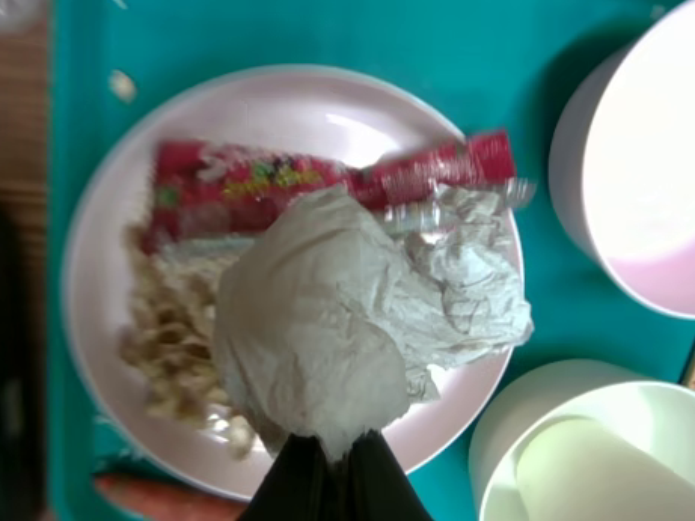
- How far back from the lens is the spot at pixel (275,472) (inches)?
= 2.7
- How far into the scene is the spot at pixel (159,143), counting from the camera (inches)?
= 7.3
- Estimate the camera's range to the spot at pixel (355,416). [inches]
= 3.1
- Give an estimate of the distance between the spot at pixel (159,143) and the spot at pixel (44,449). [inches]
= 6.1
